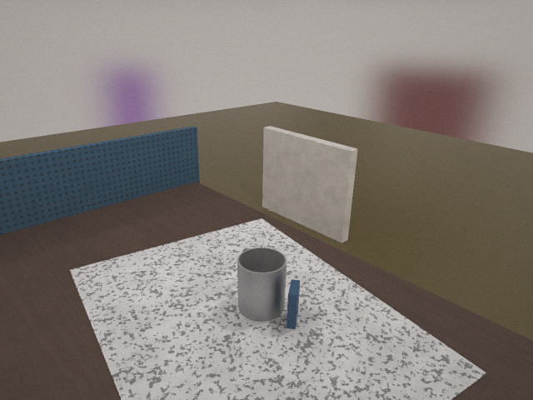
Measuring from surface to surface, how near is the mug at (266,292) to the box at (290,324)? 1 centimetre
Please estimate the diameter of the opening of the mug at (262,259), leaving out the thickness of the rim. 7 centimetres
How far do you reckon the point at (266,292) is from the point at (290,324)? 6 centimetres
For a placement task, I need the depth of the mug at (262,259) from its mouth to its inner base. 8 centimetres
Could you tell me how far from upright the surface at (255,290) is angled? 1 degree
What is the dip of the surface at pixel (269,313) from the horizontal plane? 89 degrees
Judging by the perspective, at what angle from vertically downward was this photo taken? 67 degrees
